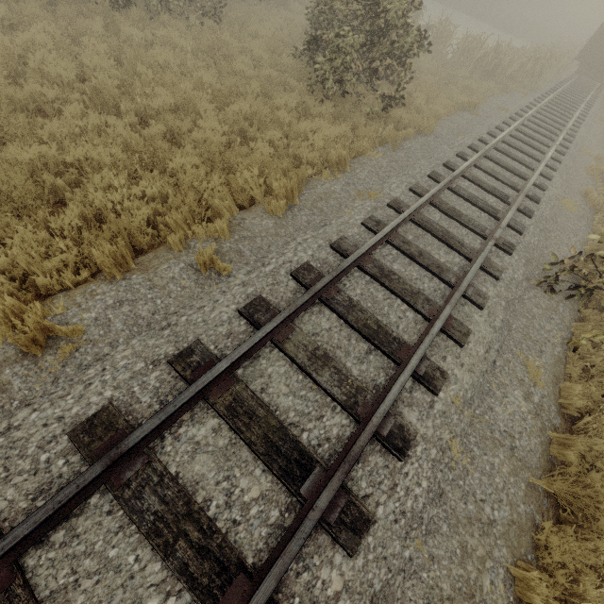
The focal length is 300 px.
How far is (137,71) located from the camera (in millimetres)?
7363

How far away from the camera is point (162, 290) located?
12.8 ft

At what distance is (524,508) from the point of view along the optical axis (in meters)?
3.45

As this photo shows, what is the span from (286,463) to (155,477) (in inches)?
45.1

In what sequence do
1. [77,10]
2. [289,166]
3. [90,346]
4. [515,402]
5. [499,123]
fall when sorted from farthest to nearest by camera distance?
[499,123] > [77,10] > [289,166] > [515,402] > [90,346]

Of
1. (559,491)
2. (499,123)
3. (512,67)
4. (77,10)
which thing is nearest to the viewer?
(559,491)

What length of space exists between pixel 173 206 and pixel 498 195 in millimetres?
7520

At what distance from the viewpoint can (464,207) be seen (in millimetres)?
6844

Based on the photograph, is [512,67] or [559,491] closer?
[559,491]

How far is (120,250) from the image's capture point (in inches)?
156

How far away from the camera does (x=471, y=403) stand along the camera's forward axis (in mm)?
3928

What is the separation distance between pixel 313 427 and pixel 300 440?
22 centimetres

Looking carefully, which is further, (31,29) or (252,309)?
(31,29)

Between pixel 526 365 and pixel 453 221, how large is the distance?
3.18 metres

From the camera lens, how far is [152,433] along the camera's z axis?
2.73 m

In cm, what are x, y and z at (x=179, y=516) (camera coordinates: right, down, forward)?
(-100, 175, 246)

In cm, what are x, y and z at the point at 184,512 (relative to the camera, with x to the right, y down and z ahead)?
(-97, 174, 248)

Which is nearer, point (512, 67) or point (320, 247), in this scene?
point (320, 247)

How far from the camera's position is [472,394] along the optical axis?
400 cm

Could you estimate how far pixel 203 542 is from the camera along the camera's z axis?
2406 mm

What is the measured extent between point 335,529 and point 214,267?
3.36 meters

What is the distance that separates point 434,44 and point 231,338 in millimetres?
23792
